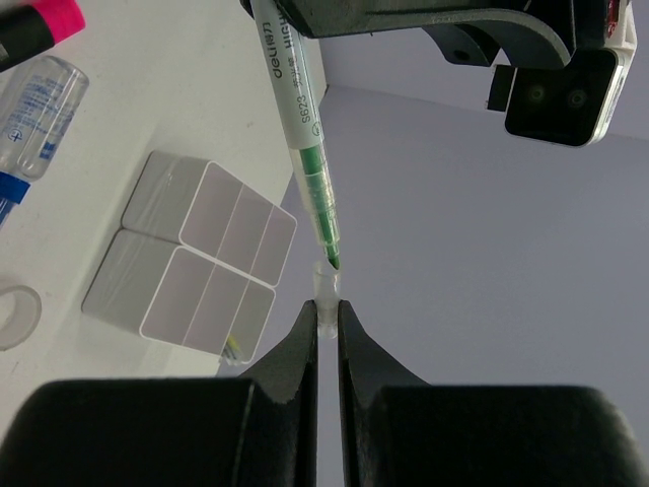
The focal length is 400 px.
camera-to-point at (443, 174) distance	86 cm.
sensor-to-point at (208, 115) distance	51 cm.
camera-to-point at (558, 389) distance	3 cm.
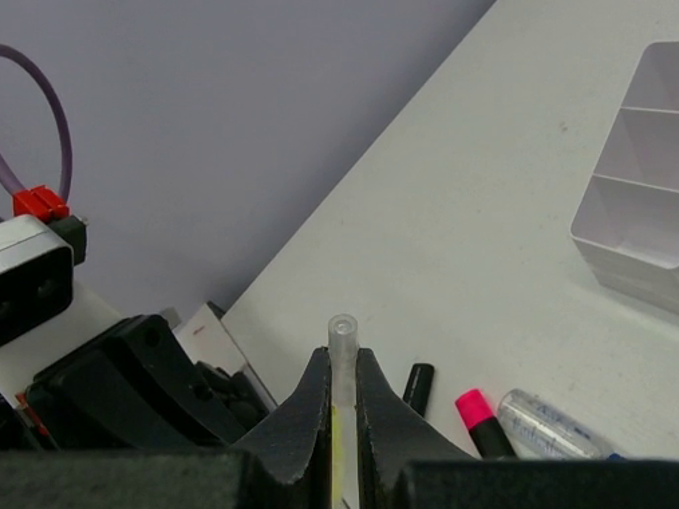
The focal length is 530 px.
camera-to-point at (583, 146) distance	57 cm.
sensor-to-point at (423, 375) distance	50 cm.
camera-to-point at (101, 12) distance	65 cm.
